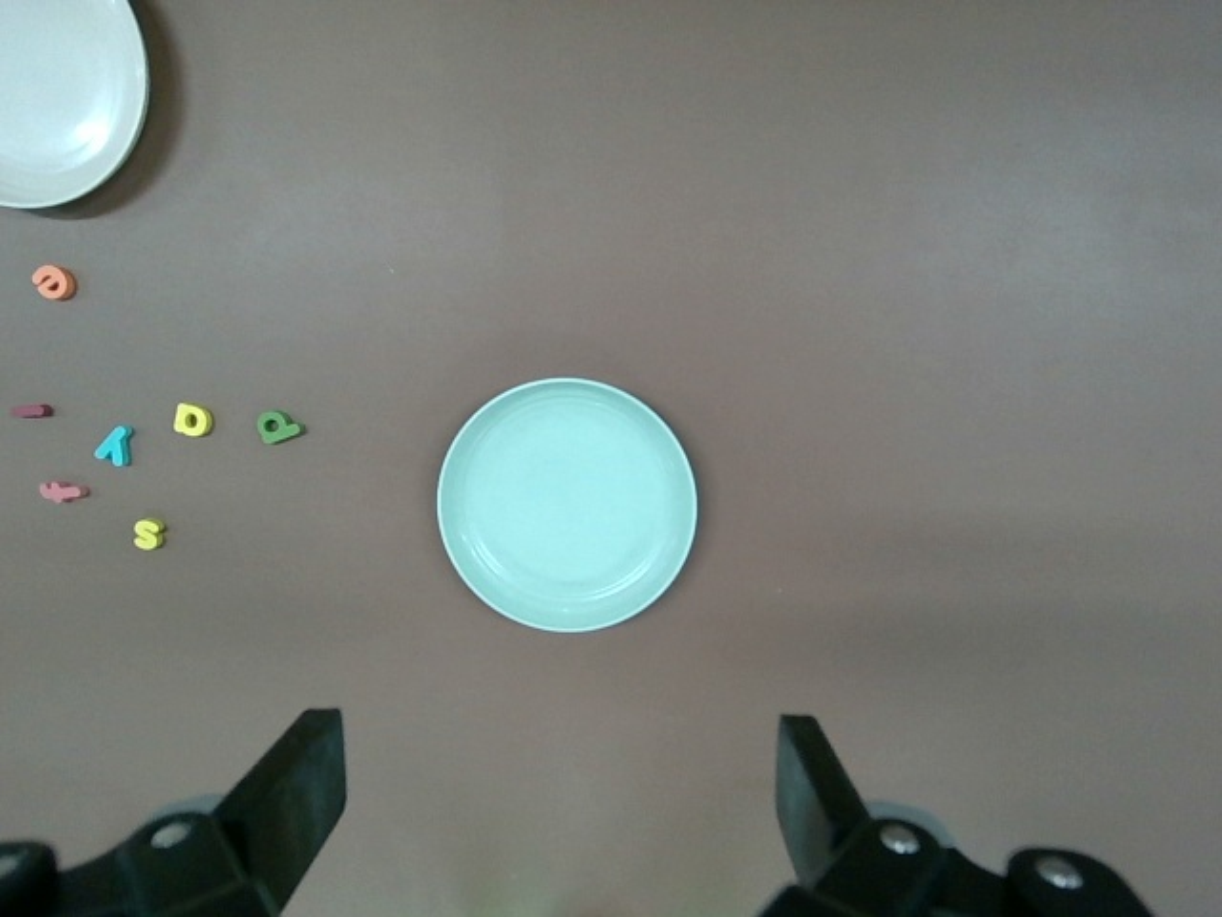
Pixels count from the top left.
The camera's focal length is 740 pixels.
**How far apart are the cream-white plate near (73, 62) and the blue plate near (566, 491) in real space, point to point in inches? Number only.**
19.1

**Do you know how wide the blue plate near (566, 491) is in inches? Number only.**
7.8

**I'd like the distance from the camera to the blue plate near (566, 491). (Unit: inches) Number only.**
23.0

